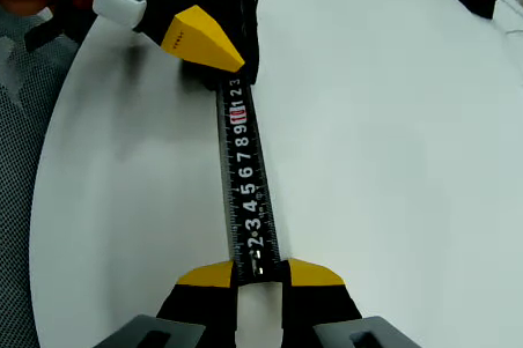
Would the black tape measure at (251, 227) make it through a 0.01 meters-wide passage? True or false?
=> false
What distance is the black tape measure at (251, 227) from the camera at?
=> roughly 114 millimeters
